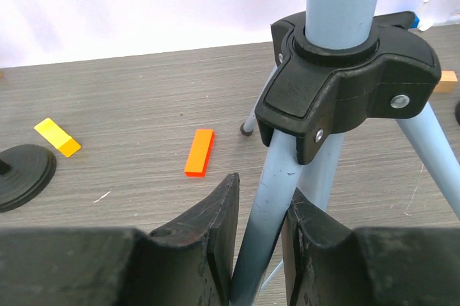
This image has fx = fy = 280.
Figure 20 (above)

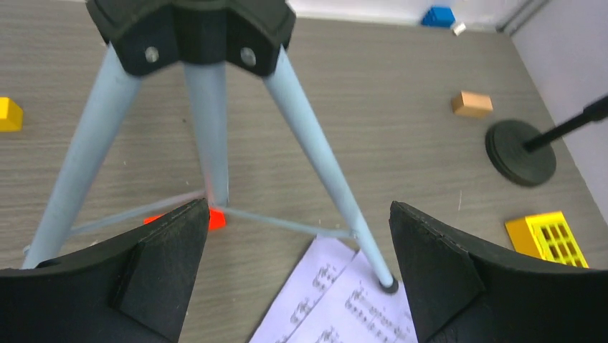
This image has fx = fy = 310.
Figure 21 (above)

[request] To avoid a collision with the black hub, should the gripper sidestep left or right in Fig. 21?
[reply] left
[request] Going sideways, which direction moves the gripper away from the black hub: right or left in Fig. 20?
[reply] right
